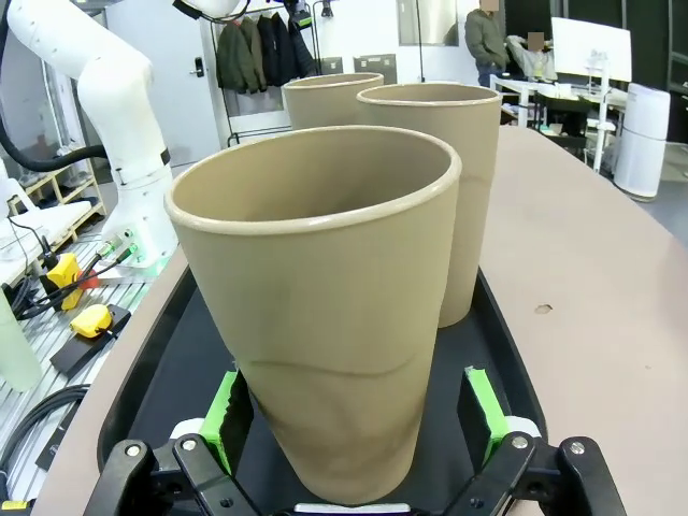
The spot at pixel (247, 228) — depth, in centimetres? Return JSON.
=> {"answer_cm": 7.7}
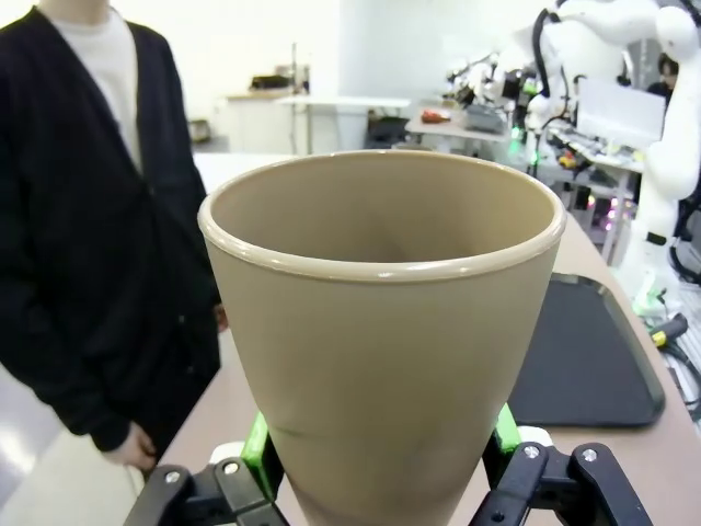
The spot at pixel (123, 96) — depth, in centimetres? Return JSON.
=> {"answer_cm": 44.9}
